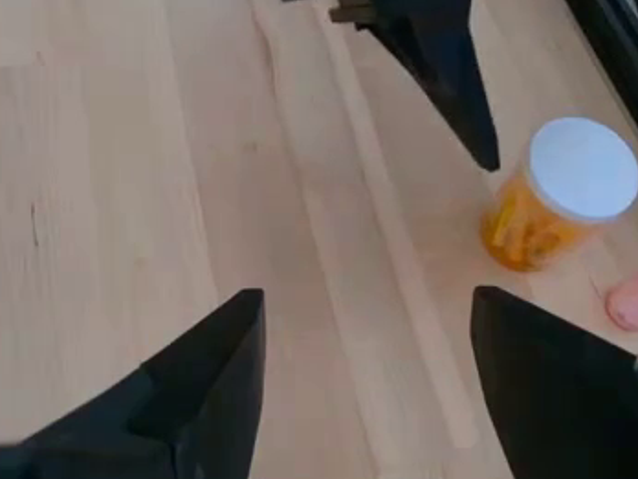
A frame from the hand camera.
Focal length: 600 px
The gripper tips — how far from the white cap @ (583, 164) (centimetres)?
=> 15.6
